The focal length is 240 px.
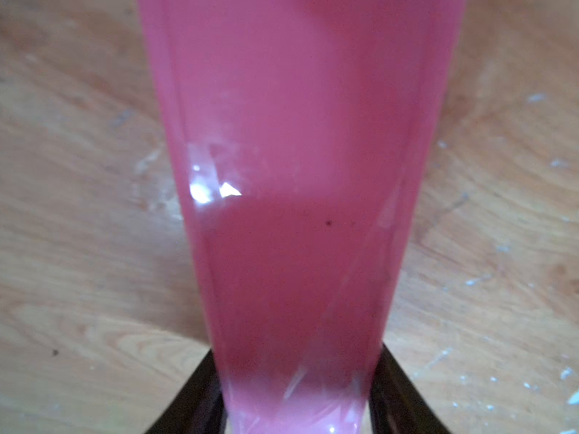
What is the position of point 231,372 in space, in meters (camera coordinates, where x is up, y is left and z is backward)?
(-0.047, 0.019, -0.081)

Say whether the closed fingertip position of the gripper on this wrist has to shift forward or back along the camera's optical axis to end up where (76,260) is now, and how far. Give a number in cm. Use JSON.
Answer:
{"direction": "back", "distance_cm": 1.8}

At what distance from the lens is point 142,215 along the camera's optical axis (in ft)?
0.24

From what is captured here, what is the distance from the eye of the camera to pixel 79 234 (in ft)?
0.24

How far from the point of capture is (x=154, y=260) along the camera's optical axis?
0.259 feet

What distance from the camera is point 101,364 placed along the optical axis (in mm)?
99

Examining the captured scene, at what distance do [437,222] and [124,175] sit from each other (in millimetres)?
94

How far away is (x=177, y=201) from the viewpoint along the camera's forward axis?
71 millimetres

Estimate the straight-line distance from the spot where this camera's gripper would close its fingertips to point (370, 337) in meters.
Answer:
0.03

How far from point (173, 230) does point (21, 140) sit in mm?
41

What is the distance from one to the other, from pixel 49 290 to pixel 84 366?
0.119 ft

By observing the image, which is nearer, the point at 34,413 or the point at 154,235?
the point at 154,235

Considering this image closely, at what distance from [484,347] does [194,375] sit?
4.61 inches

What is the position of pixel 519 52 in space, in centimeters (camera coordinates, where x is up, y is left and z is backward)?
(3.8, -5.7, -5.8)

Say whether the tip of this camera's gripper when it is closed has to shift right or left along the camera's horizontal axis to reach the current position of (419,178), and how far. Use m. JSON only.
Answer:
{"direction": "right", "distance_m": 0.037}

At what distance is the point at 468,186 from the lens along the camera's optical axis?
72 mm

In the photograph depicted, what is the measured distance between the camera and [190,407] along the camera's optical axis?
6.4 cm

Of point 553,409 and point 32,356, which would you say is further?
point 553,409

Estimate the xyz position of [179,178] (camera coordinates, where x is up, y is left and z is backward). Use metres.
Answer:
(0.010, 0.030, -0.067)

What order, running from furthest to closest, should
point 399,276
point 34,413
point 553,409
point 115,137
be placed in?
1. point 553,409
2. point 34,413
3. point 399,276
4. point 115,137

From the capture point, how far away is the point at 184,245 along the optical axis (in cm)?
7.7

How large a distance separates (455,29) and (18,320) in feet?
0.51

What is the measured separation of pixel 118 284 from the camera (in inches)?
3.25

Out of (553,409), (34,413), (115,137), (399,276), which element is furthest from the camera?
(553,409)

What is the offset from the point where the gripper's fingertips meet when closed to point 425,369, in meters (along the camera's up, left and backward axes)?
(-0.016, -0.060, -0.014)

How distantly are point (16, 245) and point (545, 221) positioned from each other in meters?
0.17
